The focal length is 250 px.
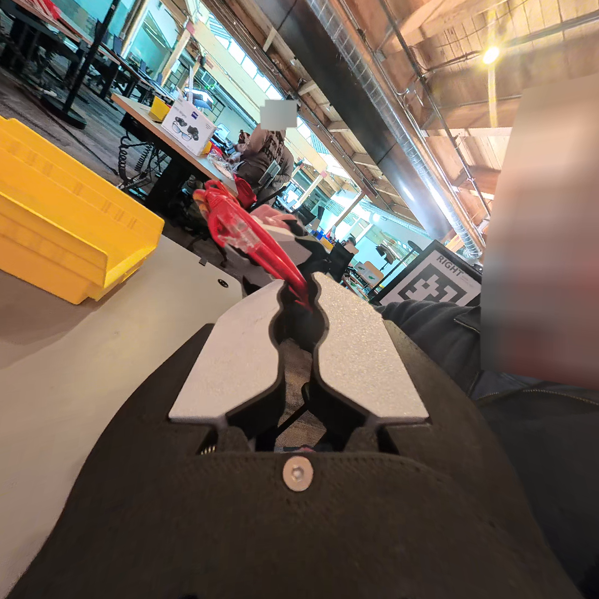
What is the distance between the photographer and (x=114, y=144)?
313.0cm

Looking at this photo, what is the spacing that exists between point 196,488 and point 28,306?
39.7 cm

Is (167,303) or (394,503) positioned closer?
(394,503)

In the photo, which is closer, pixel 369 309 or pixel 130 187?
pixel 369 309

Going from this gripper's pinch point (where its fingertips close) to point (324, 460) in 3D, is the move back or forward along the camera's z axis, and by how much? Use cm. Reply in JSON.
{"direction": "back", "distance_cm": 9.2}

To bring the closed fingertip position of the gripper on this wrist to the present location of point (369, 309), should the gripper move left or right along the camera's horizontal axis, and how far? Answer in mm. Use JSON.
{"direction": "right", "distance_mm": 28}

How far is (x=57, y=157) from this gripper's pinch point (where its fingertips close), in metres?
0.539

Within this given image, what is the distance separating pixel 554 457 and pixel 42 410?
20.54 inches

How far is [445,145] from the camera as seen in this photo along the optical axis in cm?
408.8

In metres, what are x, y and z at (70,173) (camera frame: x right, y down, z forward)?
(-0.391, -0.215, 0.431)

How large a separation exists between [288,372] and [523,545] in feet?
6.765

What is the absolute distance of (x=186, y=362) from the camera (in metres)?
0.078

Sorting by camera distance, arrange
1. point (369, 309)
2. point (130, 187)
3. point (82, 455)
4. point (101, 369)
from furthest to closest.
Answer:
point (130, 187) → point (101, 369) → point (82, 455) → point (369, 309)

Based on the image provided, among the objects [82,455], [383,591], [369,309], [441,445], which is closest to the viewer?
[383,591]

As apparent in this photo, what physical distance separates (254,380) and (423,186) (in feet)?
18.284

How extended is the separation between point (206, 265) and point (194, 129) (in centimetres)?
136.8

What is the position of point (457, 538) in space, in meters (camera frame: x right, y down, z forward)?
(0.026, 0.039, 0.041)

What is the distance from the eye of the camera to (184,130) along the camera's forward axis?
157.7 centimetres

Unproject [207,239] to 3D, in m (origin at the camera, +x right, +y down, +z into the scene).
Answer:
(-1.089, -0.714, 2.988)

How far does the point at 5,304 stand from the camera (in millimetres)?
285

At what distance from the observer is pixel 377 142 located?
414.9 cm

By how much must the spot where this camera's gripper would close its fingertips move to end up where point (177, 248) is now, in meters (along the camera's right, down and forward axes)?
(-0.327, -0.125, 0.529)

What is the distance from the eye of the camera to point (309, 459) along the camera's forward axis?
5.1cm

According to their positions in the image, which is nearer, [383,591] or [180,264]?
[383,591]

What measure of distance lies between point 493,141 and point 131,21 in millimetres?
6685

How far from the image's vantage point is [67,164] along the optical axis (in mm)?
425

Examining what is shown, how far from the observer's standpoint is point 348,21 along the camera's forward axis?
2.864 m
